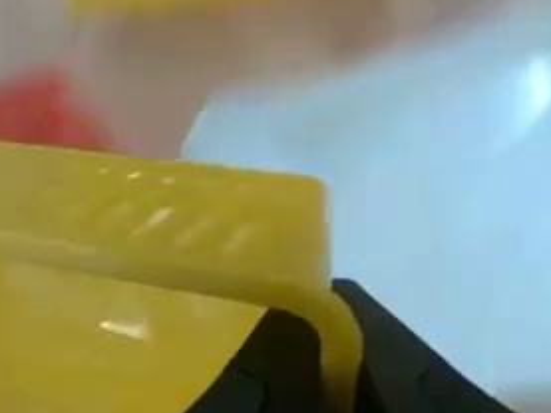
[request] what depth is the spot at pixel (285,400) at
(Unit: millimetres) No need to be exact. Answer in JSON.
[reply] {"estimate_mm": 66}
[request] From the camera, how far is the spot at pixel (546,278), in millimetres? No need to be exact. Answer in JSON.
[reply] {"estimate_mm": 313}
[request] depth of the spot at pixel (293,90)
(Unit: millimetres) No need to be exact. Answer in JSON.
[reply] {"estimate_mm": 343}
[request] Work out how far the spot at pixel (76,54) is from the camera's viewpoint. (Unit: millimetres) No need to be exact. Answer in JSON.
[reply] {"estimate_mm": 368}
[request] how far apart the spot at pixel (400,225) and the spot at pixel (225,84)
(Unit: millimetres) No need to be exact. Answer in JSON.
[reply] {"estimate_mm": 120}
[request] what depth is the spot at pixel (400,225) at
(Unit: millimetres) No need to be exact. Answer in JSON.
[reply] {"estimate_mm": 328}
